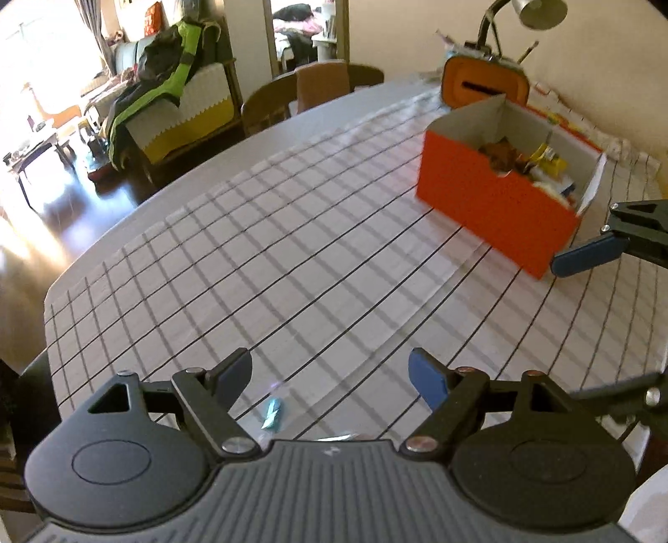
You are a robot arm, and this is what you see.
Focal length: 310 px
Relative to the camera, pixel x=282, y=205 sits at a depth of 41.6 cm.
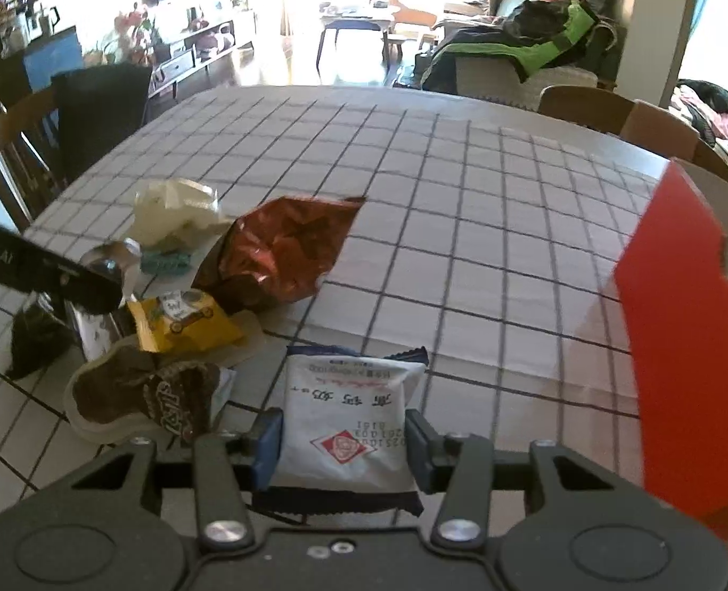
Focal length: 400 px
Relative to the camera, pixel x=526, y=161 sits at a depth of 37.2 cm.
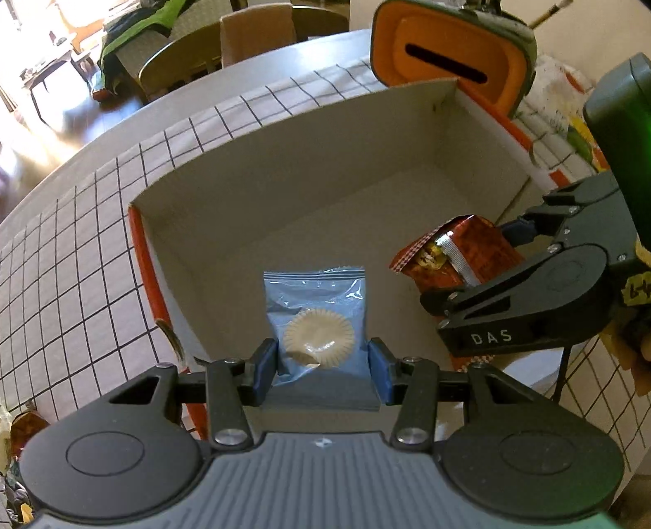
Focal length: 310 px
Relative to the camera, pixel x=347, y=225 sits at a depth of 27.5 cm.
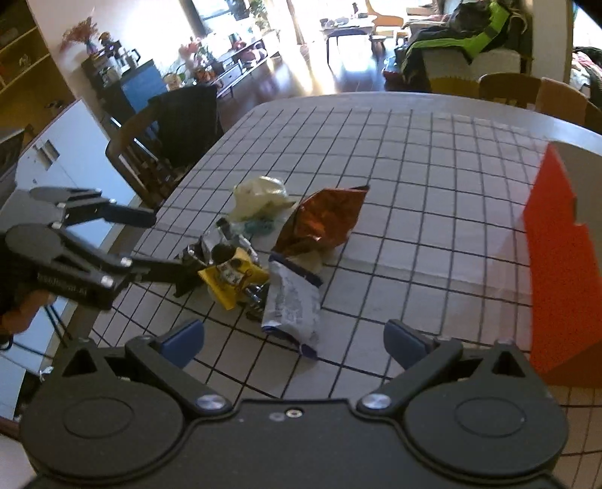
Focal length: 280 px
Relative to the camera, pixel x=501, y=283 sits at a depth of 22.3 cm.
